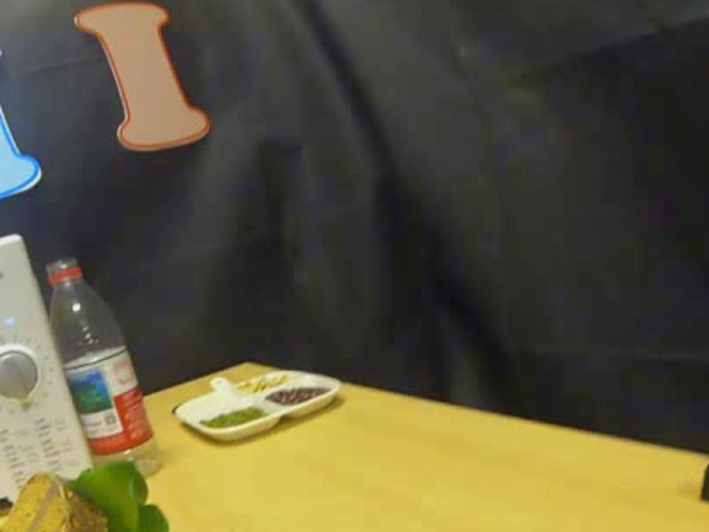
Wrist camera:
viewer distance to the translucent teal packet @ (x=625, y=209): Translucent teal packet not visible.
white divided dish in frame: 1.
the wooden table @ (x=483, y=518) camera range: 0.302 meters.
